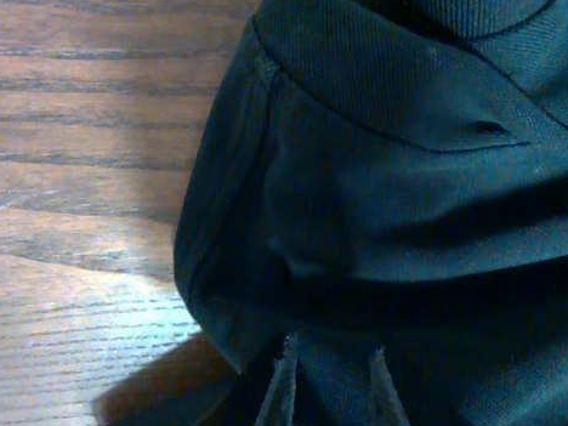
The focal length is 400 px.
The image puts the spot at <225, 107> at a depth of 11 cm.
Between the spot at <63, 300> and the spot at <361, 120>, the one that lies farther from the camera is the spot at <63, 300>.
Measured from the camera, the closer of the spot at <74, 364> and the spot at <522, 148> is the spot at <522, 148>.
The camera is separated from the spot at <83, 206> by 12 cm.
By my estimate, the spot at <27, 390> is 13 cm from the camera.
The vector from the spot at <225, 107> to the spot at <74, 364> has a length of 9 cm.
